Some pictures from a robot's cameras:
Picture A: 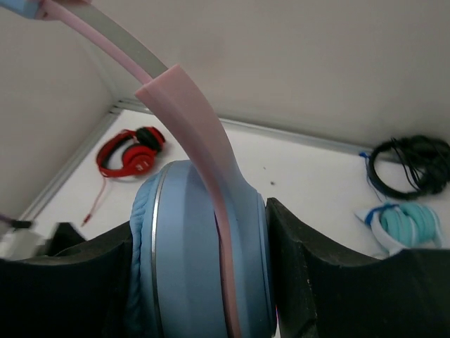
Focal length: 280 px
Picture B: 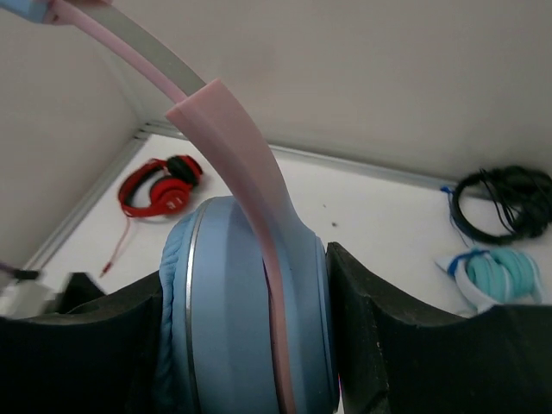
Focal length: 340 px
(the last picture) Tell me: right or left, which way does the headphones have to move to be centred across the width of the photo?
Right.
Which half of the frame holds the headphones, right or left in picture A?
Left.
